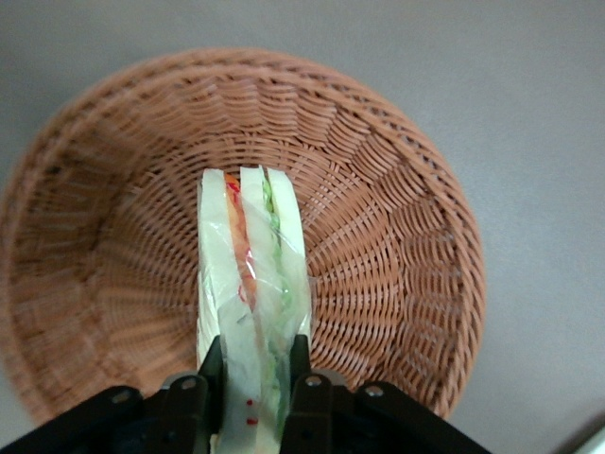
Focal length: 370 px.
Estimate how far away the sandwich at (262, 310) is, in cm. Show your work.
Physical size ≈ 4.6 cm
Edges: (199, 310), (310, 310)
Apparent size = 310 − 199 = 111 px
Distance from the camera = focal length × physical size ÷ apparent size = 370 × 4.6 ÷ 111 = 15.3 cm
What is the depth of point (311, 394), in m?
0.110
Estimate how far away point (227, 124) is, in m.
0.229
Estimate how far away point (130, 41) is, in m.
0.235
